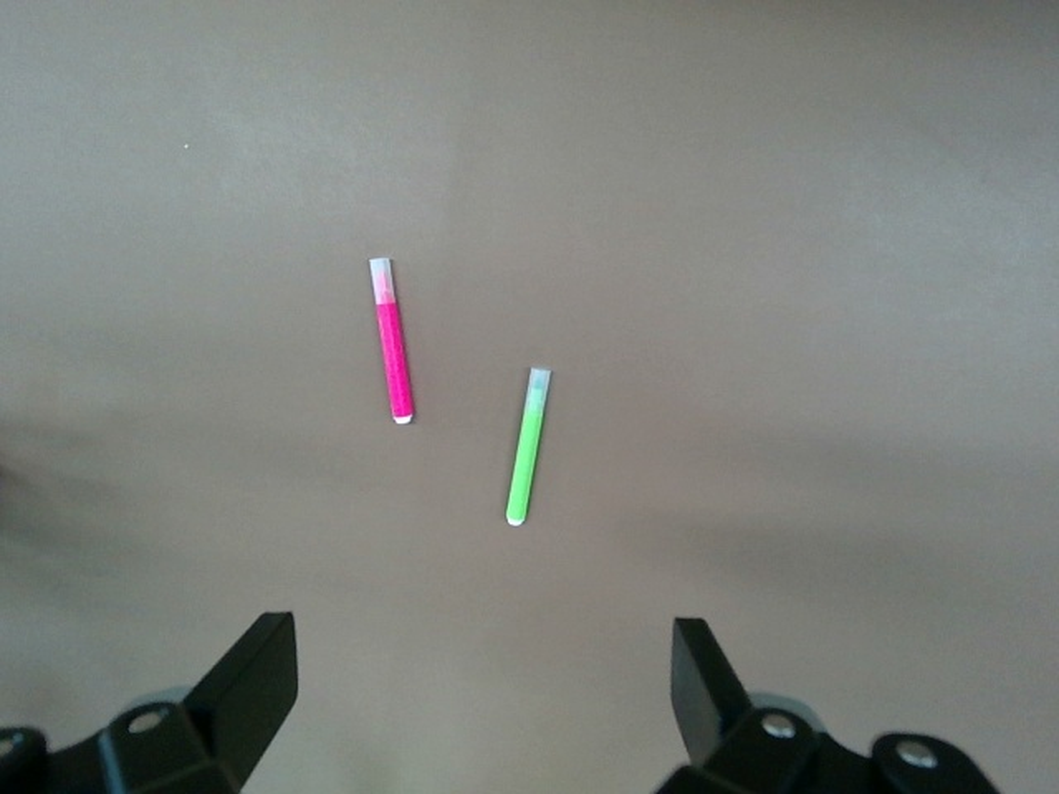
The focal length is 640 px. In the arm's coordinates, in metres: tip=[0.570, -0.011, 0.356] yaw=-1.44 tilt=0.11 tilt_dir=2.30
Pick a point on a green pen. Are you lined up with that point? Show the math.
Green pen: at (538, 376)
Going straight down, the gripper lands at: (555, 395)
Offset right in the image ≈ -0.013 m
Offset up in the image ≈ 0.016 m
Image right, in the arm's axes = (cos(yaw), sin(yaw)) = (cos(-1.44), sin(-1.44)) = (0.130, -0.991)
Image up, in the arm's axes = (-sin(yaw), cos(yaw)) = (0.991, 0.130)
Move = offset right * image right + offset up * image up = -0.013 * (0.130, -0.991) + 0.016 * (0.991, 0.130) = (0.014, 0.015) m
Goal = tip + move = (0.570, -0.011) + (0.014, 0.015) = (0.584, 0.004) m
Distance to move = sqrt(0.014^2 + 0.015^2) = 0.021 m
Lined up (within 0.02 m)? 0.021 >= 0.02, so no
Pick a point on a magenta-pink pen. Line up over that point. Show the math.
Magenta-pink pen: at (394, 363)
Going straight down, the gripper lands at: (555, 395)
Offset right in the image ≈ -0.128 m
Offset up in the image ≈ 0.027 m
Image right, in the arm's axes = (cos(yaw), sin(yaw)) = (cos(-1.44), sin(-1.44)) = (0.130, -0.991)
Image up, in the arm's axes = (-sin(yaw), cos(yaw)) = (0.991, 0.130)
Move = offset right * image right + offset up * image up = -0.128 * (0.130, -0.991) + 0.027 * (0.991, 0.130) = (0.010, 0.130) m
Goal = tip + move = (0.570, -0.011) + (0.010, 0.130) = (0.580, 0.119) m
Distance to move = sqrt(0.010^2 + 0.130^2) = 0.130 m
Lined up to begin with (within 0.02 m)? 0.130 >= 0.02, so no
